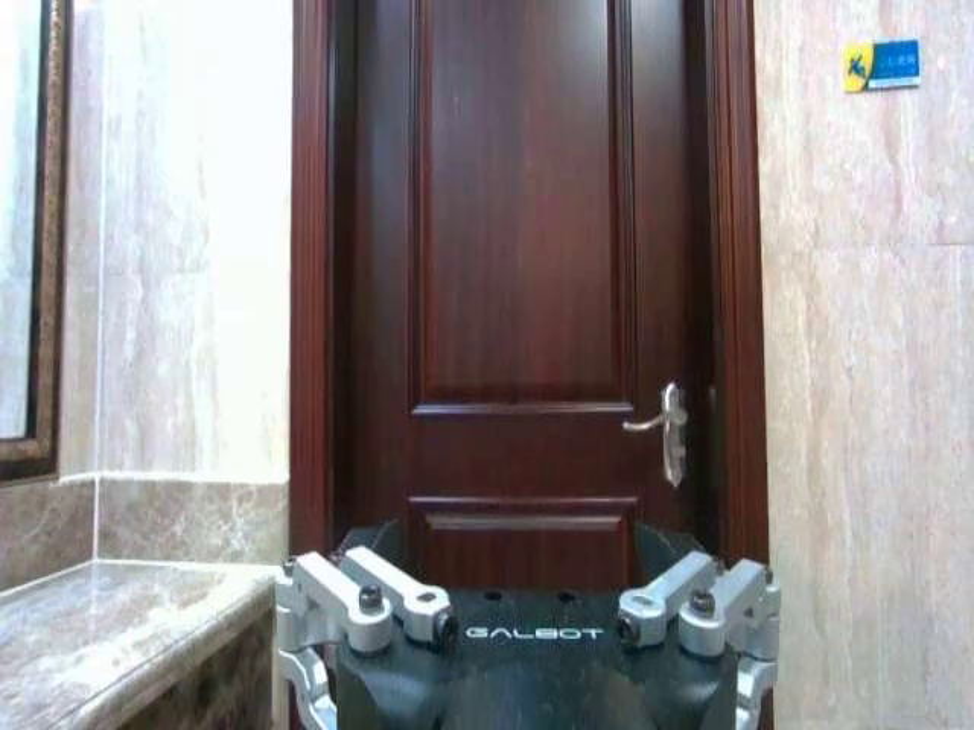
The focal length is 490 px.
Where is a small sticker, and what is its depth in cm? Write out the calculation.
Pixel: (874, 64)
Endpoints: (845, 68), (919, 63)
Apparent size = sqrt((919 - 845)^2 + (68 - 63)^2) = 74 px
Physical size: about 12.0 cm
Depth = focal length * physical size / apparent size = 490 * 12.0 / 74 = 79.5 cm
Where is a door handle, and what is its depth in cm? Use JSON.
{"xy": [671, 417], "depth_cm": 91.2}
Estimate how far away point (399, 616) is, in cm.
13.9
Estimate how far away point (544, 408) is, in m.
0.953
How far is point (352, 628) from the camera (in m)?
0.131
